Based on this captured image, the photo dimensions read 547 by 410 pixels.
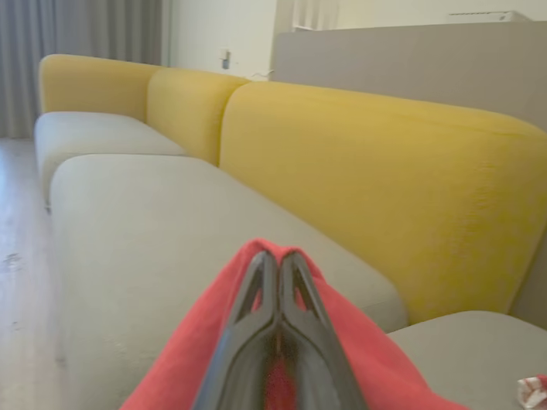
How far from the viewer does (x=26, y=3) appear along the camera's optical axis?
2.761 m

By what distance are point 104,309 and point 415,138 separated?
657 mm

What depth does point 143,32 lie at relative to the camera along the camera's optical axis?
3.203m

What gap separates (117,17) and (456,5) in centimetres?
268.8

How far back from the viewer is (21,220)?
1561 mm

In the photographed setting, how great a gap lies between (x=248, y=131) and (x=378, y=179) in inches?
25.62

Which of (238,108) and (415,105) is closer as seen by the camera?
(415,105)

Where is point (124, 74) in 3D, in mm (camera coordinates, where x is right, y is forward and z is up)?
(-919, 2400, 806)

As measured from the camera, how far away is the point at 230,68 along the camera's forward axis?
2.177 m

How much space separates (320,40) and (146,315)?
130.8 centimetres

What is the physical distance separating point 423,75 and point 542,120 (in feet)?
1.204

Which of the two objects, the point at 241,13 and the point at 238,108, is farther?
the point at 241,13

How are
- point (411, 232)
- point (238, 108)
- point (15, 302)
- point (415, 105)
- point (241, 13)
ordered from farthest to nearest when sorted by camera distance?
point (241, 13) → point (238, 108) → point (15, 302) → point (415, 105) → point (411, 232)

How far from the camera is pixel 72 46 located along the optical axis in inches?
116.88

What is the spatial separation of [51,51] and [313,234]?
2956 millimetres

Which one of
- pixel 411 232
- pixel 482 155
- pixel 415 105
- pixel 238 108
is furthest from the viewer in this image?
pixel 238 108

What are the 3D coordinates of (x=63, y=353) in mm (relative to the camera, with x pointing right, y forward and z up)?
(-511, 886, -359)

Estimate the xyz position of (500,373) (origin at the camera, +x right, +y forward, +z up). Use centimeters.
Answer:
(28.9, 45.7, -21.3)

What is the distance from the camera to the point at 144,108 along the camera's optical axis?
8.172 feet

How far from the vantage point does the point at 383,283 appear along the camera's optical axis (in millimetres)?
745

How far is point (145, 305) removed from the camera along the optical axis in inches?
21.25

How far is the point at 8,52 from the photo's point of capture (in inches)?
109.86

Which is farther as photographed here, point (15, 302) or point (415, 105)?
point (15, 302)
